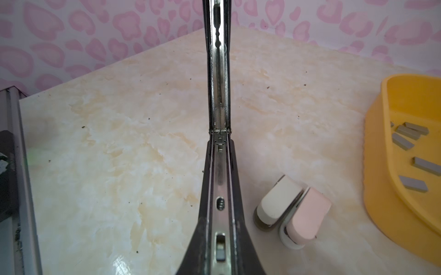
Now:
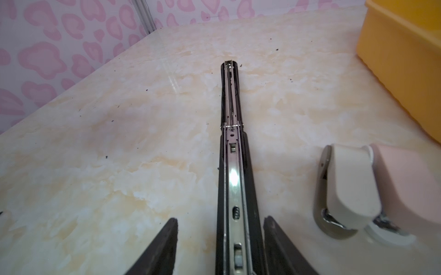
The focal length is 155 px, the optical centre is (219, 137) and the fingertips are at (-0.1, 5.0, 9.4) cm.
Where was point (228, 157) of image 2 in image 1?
[215, 154]
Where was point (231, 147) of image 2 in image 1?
[219, 148]
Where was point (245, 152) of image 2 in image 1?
[231, 156]
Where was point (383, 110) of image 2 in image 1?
[348, 170]
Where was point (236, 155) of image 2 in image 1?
[223, 154]
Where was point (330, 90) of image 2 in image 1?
[322, 139]
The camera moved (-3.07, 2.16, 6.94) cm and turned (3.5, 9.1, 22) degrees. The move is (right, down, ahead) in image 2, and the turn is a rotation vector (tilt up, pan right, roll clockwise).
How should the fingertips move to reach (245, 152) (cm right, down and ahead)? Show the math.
Same point in image 1: (231, 156)
Lens distortion: small
Corrected for the turn = (231, 156) rotated by (-3.5, -9.1, -22) degrees = (215, 164)
Shift in x = 215 - 245 = -30 px
Pixels from centre = 215 - 219 = -4 px
Depth = (focal length · move right - pixels from centre · move ahead) / shift = (155 · (-3.07) - (-4) · 6.94) / (-30) = (-475.85 - (-27.76)) / (-30) = -448.09 / (-30) = 14.9 cm
Right of the camera = (x - centre x) · depth / focal length = (245 - 219) · 14.9 / 155 = 2.5 cm
Down from the camera = (y - centre y) · depth / focal length = (152 - 137) · 14.9 / 155 = 1.4 cm
From the fingertips = (right, down, depth) - fingertips = (2.5, 1.4, 14.9) - (-0.1, 5.0, 9.4) = (2.6, -3.6, 5.5) cm
Between the fingers? no
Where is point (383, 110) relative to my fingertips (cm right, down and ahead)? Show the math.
Same point in image 1: (348, 170)
Lens distortion: small
Corrected for the turn = (348, 170) rotated by (-3.5, -9.1, -22) degrees = (316, 134)
Shift in x = 316 - 383 = -67 px
Pixels from centre = 316 - 219 = 97 px
Depth = (focal length · move right - pixels from centre · move ahead) / shift = (155 · (-3.07) - 97 · 6.94) / (-67) = (-475.85 - 673.18) / (-67) = -1149.03 / (-67) = 17.1 cm
Right of the camera ≈ 18.2 cm
Down from the camera ≈ -2.8 cm
From the fingertips = (right, down, depth) - fingertips = (18.2, -2.8, 17.1) - (-0.1, 5.0, 9.4) = (18.3, -7.8, 7.7) cm
Between the fingers? no
